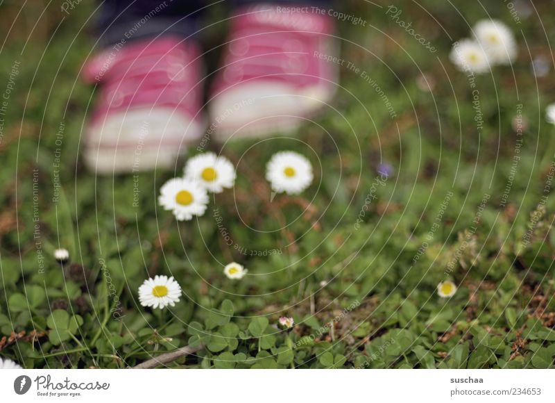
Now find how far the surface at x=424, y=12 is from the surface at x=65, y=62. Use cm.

The distance is about 21.9 cm.

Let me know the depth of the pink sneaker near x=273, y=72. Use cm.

The camera is 46.0 cm from the pink sneaker near x=273, y=72.

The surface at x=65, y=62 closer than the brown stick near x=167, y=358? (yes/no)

No.

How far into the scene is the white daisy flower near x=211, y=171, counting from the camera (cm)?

That's 39.9 cm.

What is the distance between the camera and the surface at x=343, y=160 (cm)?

I'd say 42.7 cm.

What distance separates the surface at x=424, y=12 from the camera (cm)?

About 50.5 cm from the camera.

